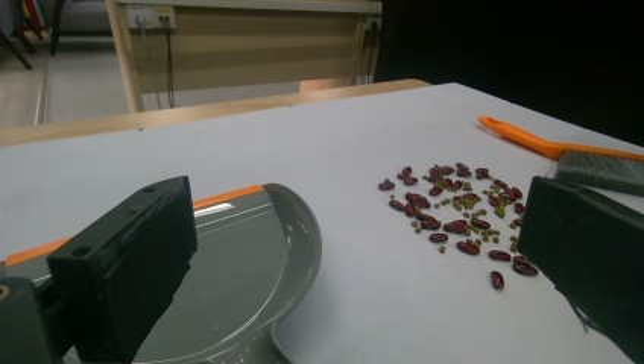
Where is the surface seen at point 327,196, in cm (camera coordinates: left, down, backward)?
(-0.5, 1.3, -29.9)

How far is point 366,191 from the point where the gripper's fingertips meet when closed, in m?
0.202

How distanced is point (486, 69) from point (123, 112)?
1.996 m

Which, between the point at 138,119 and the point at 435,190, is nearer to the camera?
the point at 435,190

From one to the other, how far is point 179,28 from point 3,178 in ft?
4.284

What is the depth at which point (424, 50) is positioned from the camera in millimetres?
1299

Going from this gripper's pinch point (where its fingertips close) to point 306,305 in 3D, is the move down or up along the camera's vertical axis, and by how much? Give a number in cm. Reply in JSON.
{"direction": "down", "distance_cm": 7.3}

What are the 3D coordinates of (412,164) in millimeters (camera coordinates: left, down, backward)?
(-101, -20, -367)

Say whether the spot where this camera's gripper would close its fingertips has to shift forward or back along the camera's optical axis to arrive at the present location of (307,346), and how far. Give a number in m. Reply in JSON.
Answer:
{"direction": "forward", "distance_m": 0.066}

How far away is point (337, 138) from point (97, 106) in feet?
7.300

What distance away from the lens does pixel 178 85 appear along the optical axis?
4.812 feet

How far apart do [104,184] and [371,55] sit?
1778 millimetres

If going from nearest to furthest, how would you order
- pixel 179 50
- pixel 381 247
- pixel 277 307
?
pixel 277 307 < pixel 381 247 < pixel 179 50

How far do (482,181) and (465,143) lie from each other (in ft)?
0.319

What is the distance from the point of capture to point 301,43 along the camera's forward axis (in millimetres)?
1678

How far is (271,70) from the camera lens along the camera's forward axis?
166.6 centimetres

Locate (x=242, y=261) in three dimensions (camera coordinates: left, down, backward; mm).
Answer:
(54, 54, -222)

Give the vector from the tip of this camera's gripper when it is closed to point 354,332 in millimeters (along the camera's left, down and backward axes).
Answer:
(-9, 84, -76)

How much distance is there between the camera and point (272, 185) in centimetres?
27.6

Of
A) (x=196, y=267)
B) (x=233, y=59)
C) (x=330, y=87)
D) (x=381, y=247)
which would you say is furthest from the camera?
(x=330, y=87)

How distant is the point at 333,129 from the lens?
0.427 meters

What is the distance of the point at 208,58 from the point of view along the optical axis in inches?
58.29

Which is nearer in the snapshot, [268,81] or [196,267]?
[196,267]

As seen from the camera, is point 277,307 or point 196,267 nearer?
point 277,307

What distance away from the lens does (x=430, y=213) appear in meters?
0.293

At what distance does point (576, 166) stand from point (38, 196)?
0.520 metres

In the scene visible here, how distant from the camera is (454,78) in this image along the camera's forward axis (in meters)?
1.175
